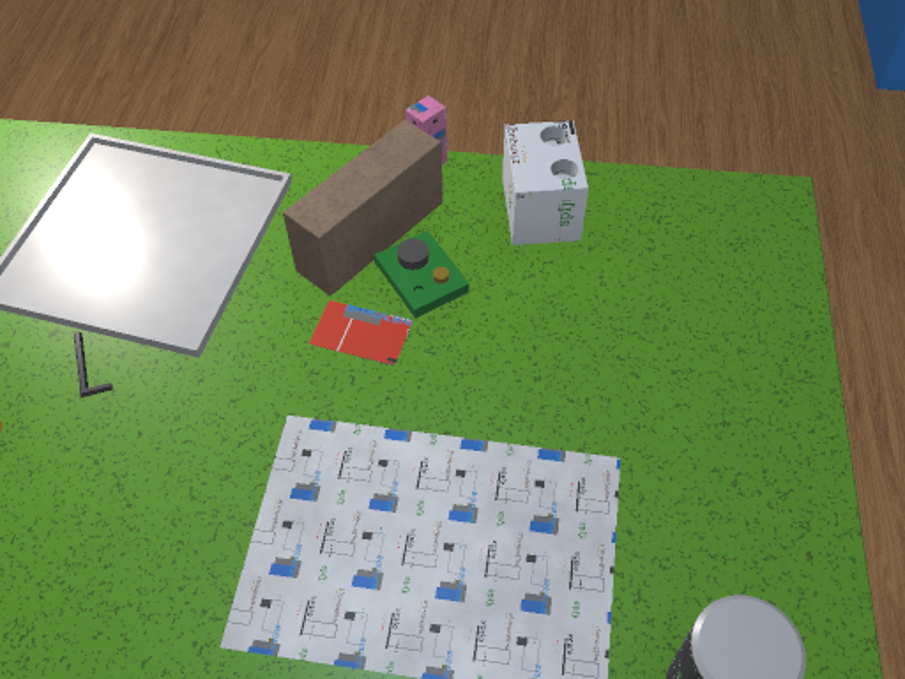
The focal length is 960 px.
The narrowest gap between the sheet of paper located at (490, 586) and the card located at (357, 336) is 6.7cm.
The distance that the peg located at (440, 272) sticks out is 0.8cm.
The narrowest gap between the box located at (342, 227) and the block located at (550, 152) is 6.6cm.
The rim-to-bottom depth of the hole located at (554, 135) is 2.0cm.
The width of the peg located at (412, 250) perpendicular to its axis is 3.1cm.
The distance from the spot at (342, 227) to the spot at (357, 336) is 10.4cm.
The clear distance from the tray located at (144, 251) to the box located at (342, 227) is 4.9cm.
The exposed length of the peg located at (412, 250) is 1.2cm.
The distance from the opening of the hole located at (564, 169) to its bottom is 2.0cm.
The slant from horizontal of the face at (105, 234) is 0°.
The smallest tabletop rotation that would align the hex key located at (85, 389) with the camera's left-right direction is 72°.
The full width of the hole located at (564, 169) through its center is 2.7cm.
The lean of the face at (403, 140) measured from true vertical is 90°.
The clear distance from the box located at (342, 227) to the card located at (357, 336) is 0.5cm.
